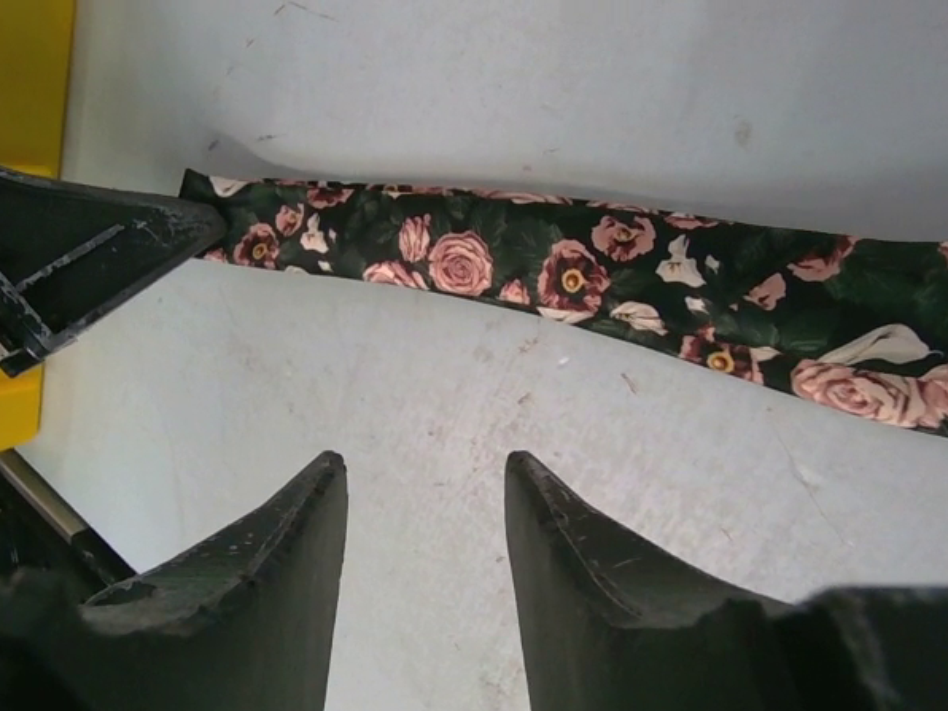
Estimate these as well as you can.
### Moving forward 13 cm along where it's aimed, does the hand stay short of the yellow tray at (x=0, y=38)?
Yes.

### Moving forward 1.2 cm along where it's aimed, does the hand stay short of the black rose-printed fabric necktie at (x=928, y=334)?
Yes.

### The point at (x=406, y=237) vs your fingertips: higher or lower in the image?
In the image, the point at (x=406, y=237) appears higher than the fingertips.

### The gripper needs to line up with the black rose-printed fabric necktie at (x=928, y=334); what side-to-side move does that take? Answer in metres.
Around 0.119 m right.

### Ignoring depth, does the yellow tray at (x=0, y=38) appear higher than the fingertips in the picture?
Yes.

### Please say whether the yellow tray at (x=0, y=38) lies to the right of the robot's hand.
No.

